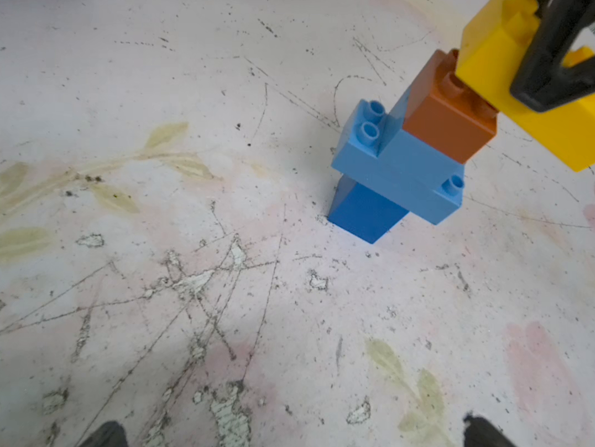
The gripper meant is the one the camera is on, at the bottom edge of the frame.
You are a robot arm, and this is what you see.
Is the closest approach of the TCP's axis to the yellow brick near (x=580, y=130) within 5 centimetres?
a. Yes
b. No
b
